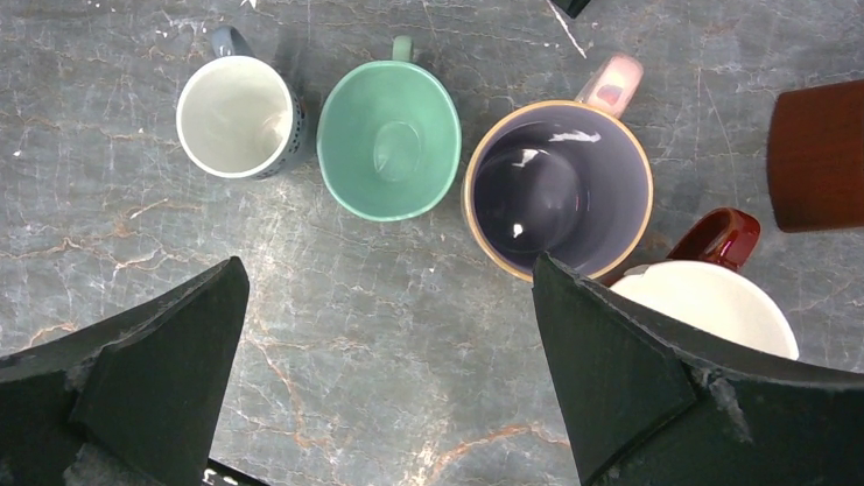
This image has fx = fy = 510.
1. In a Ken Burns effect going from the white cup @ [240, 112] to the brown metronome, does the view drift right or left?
right
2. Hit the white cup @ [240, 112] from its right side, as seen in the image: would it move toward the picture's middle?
no
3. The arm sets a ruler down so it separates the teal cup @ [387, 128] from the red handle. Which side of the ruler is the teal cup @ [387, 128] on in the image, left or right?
left
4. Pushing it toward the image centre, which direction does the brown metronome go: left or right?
left
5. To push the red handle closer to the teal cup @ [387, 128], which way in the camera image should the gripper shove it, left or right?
left
